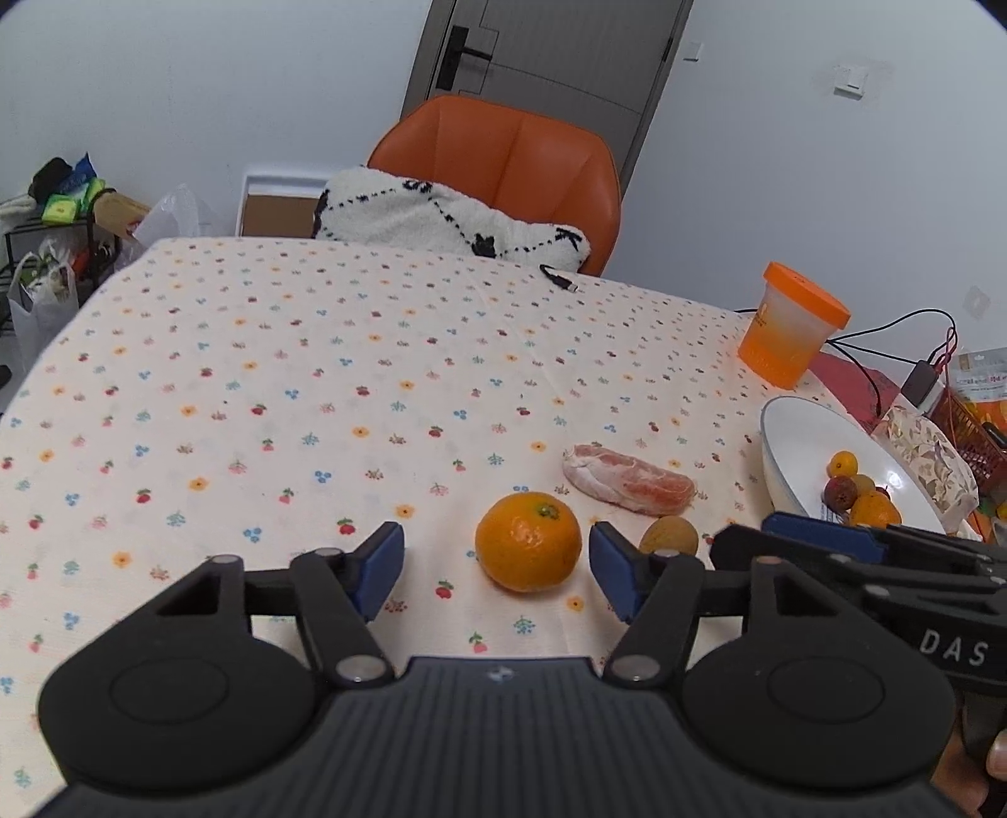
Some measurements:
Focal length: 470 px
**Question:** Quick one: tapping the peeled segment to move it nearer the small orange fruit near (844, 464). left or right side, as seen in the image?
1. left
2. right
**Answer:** 1

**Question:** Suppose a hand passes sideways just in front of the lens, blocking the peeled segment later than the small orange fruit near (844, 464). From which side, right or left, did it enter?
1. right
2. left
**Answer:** 1

